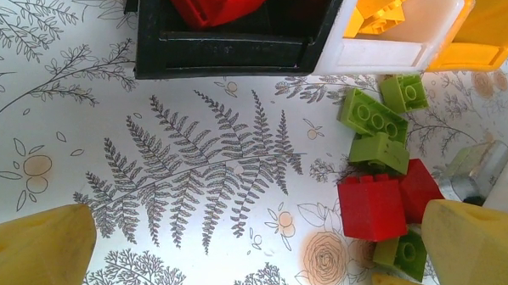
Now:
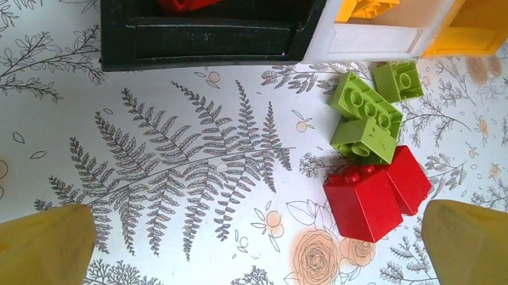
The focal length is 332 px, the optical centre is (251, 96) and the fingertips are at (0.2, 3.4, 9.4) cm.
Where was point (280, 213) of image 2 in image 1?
[292, 214]
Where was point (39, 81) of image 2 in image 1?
[79, 88]
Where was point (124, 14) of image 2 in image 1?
[158, 29]
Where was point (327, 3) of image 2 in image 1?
[336, 20]
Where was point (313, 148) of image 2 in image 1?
[323, 155]
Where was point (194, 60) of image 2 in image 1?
[215, 70]
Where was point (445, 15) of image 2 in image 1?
[447, 32]
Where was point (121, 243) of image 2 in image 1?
[148, 234]
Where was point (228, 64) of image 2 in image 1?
[245, 74]
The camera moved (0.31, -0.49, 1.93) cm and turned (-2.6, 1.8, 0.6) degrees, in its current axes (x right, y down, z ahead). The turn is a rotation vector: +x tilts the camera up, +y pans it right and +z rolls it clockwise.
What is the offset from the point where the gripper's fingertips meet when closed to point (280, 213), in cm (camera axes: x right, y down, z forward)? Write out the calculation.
Same point in image 1: (292, 214)
Lens distortion: small
Corrected for the turn = (292, 214) rotated by (2.6, -1.8, -0.6) degrees = (282, 197)
Parallax in y = 197 − 213 = -16 px
Pixels from centre = 197 − 96 = 101 px
Depth = (focal length × move down − pixels from centre × move ahead) / parallax = (332 × (-0.49) − 101 × 1.93) / (-16) = (-162.68 − 194.93) / (-16) = -357.61 / (-16) = 22.4 cm
Right of the camera = (x − centre x) × depth / focal length = (280 − 251) × 22.4 / 332 = 2.0 cm
Down from the camera = (y − centre y) × depth / focal length = (213 − 96) × 22.4 / 332 = 7.9 cm
From the fingertips = (right, down, depth) − fingertips = (2.0, 7.9, 22.4) − (0.2, 3.4, 9.4) = (1.8, 4.5, 13.0) cm
Would closing now pinch that exact spot? no
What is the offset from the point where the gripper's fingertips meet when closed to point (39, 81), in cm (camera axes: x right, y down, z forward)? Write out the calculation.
Same point in image 1: (79, 88)
Lens distortion: small
Corrected for the turn = (79, 88) rotated by (2.6, -1.8, -0.6) degrees = (65, 75)
Parallax in x = 65 − 39 = 26 px
Pixels from centre = 65 − 251 = -186 px
Depth = (focal length × move right − pixels from centre × move ahead) / parallax = (332 × 0.31 − (-186) × 1.93) / 26 = (102.92 − (-358.98)) / 26 = 461.9 / 26 = 17.8 cm
Right of the camera = (x − centre x) × depth / focal length = (39 − 251) × 17.8 / 332 = -11.4 cm
Down from the camera = (y − centre y) × depth / focal length = (81 − 96) × 17.8 / 332 = -0.8 cm
From the fingertips = (right, down, depth) − fingertips = (-11.4, -0.8, 17.8) − (0.2, 3.4, 9.4) = (-11.6, -4.2, 8.4) cm
Would closing now pinch that exact spot? no
